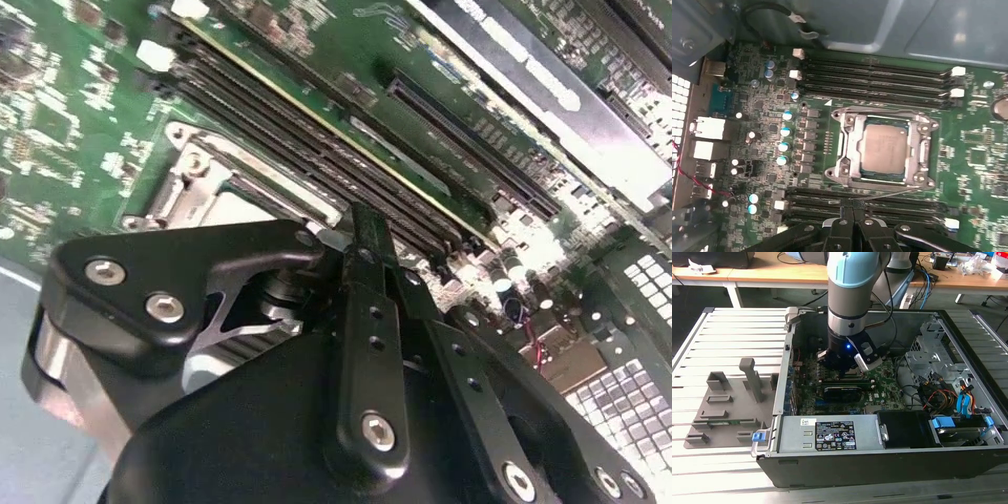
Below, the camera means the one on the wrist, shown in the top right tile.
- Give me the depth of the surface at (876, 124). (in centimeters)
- I'd estimate 19.7cm.
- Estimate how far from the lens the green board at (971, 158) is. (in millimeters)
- 201mm from the camera.
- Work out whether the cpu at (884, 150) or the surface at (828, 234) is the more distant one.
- The cpu at (884, 150), by depth.
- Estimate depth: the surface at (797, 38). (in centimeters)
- Its depth is about 19.4cm.
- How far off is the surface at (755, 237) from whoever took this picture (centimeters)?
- It's 19.1cm away.
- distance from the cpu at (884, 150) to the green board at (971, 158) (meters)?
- Best guess: 0.088m.
